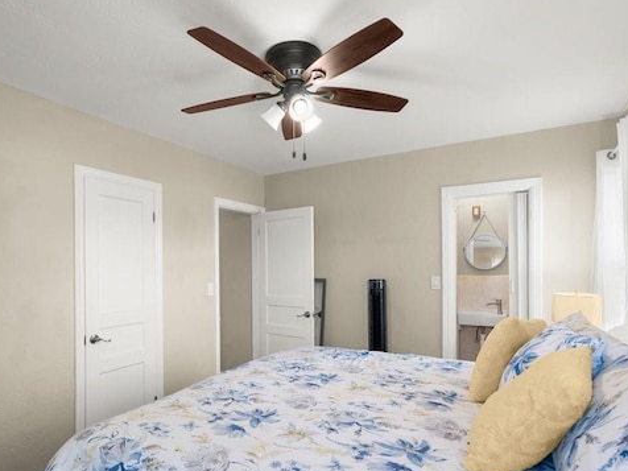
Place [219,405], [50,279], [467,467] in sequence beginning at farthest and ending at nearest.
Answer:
[50,279] → [219,405] → [467,467]

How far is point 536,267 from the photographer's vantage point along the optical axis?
3.40m

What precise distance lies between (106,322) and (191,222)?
121cm

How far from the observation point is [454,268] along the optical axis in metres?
3.70

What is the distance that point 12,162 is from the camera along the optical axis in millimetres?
2240

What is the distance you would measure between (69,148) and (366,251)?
2.78 meters

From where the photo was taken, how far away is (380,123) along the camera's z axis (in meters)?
3.18

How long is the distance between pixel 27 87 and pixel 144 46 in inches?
37.9

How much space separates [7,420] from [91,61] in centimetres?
210

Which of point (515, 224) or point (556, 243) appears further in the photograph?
point (515, 224)

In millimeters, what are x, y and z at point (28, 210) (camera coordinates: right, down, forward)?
(-1779, -155, 2301)

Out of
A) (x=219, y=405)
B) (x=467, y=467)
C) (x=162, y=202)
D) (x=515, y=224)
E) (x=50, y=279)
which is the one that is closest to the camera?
(x=467, y=467)

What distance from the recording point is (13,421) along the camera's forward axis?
212 cm

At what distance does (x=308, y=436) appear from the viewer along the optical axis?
1408 mm

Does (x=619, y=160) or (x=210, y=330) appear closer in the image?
(x=619, y=160)

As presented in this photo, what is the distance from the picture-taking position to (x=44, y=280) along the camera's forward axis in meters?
2.35

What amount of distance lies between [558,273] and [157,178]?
338cm

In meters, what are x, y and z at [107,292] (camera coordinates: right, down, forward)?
(-1.53, 0.42, 2.75)

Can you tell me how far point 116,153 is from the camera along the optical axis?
2.91 meters

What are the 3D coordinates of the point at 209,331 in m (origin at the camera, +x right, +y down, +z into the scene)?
(-1.02, 0.94, 3.69)

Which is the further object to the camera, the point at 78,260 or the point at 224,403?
the point at 78,260

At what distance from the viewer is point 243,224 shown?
4.75 metres

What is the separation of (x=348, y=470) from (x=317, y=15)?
1.77 metres
